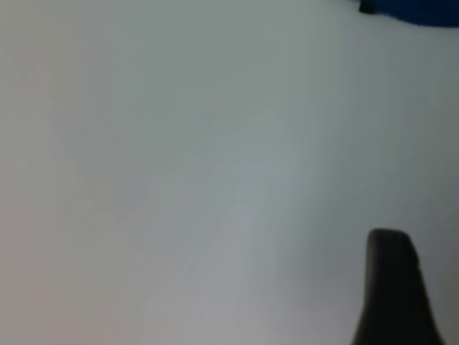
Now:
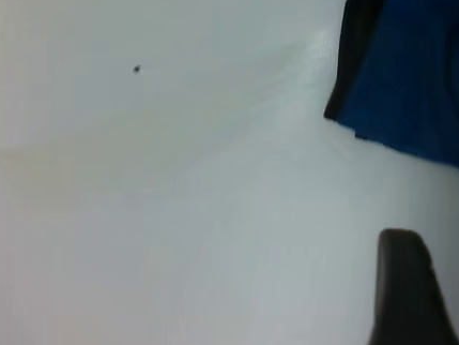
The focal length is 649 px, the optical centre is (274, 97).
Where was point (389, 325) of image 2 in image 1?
on the gripper
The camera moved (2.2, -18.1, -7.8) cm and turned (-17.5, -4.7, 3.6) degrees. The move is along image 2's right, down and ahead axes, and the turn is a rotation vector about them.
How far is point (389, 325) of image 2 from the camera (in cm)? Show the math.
Match in image 1: it moves with the camera, so can't triangulate
Depth: about 8.8 cm
